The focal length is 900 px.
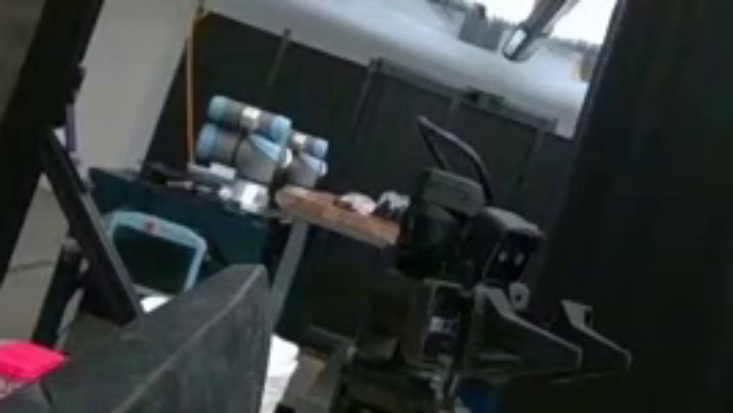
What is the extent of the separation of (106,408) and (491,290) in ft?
1.88

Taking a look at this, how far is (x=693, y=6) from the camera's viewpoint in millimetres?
1600

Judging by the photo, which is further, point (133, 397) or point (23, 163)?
point (23, 163)

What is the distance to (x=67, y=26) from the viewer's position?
77.2cm

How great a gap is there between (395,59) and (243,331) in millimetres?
4962

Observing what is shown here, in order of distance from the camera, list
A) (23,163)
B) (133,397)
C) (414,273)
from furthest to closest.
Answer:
(23,163)
(414,273)
(133,397)

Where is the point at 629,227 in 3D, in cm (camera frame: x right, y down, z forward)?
(48.3, 3.7, 160.5)

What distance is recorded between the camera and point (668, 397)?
148.0cm

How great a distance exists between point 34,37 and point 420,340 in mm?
427

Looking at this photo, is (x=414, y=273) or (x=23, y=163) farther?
(x=23, y=163)

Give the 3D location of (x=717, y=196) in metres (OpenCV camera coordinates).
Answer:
(0.605, -0.017, 1.490)

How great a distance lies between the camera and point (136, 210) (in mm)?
2969

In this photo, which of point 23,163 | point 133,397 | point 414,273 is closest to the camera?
point 133,397

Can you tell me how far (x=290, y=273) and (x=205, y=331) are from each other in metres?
2.87

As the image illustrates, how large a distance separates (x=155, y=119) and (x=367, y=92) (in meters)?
1.16

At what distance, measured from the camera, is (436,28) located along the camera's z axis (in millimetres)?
4956

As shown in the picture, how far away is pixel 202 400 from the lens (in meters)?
0.09

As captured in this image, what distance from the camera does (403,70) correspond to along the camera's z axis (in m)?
4.76

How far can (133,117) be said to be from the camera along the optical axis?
489.0 cm

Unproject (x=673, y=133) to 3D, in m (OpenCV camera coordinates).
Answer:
(0.560, -0.133, 1.578)

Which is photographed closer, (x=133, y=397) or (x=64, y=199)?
(x=133, y=397)

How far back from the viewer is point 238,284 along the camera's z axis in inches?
3.95

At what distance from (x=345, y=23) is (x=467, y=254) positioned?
175.09 inches
